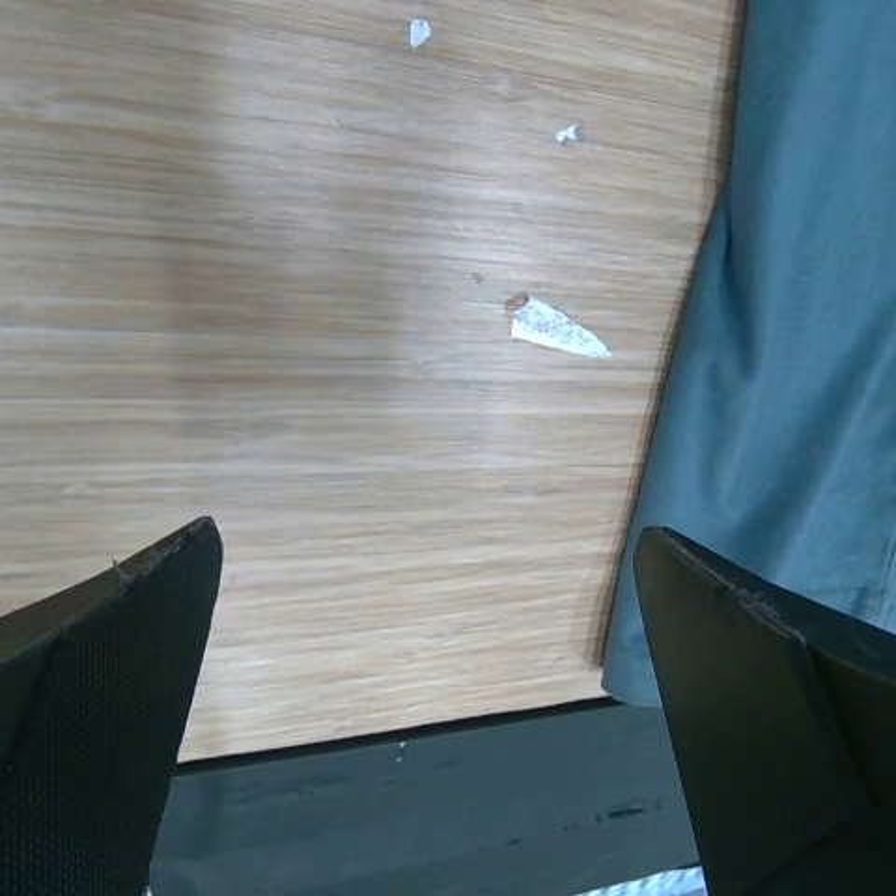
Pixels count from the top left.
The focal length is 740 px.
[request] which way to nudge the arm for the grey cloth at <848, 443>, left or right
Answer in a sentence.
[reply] The lateral correction needed for the grey cloth at <848, 443> is to the right.
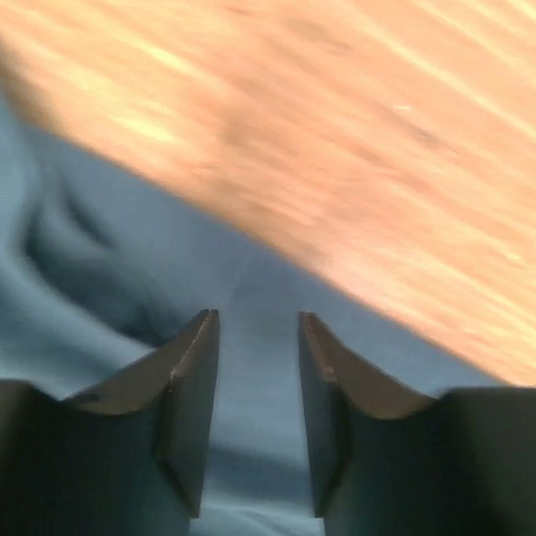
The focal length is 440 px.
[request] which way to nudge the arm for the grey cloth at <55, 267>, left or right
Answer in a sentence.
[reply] The lateral correction needed for the grey cloth at <55, 267> is to the left.
